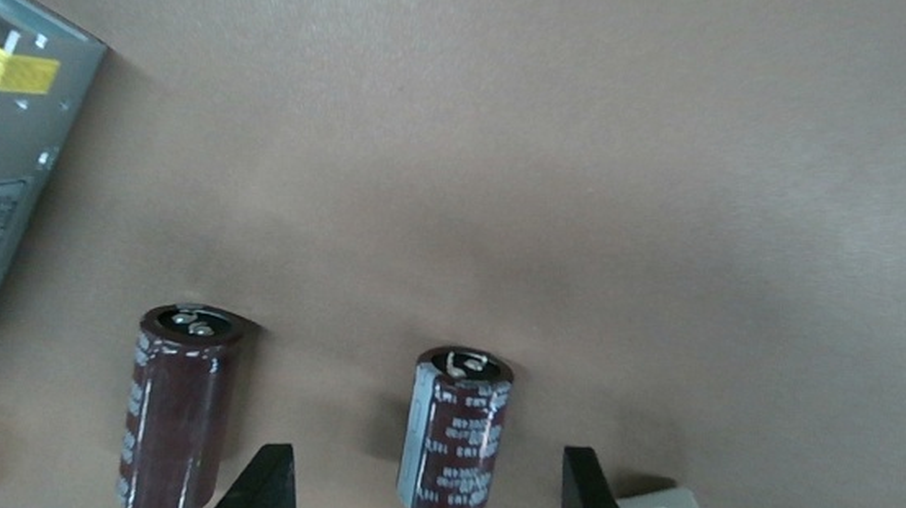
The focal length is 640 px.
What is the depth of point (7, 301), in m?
0.21
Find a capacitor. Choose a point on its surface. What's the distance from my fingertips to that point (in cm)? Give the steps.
Where the fingertips would meet: at (426, 494), depth ≈ 16.4 cm
Capacitor: at (457, 432), depth ≈ 18.7 cm
Forward = object depth − fingertip depth = 18.7 − 16.4 = 2.3 cm
Right of the fingertips ≈ 0.8 cm
Down from the fingertips ≈ -1.0 cm
Total distance = √(forward² + right² + down²) = √(2.3² + 0.8² + (-1.0)²) = 2.6 cm
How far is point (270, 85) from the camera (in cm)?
19.1
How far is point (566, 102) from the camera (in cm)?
19.0
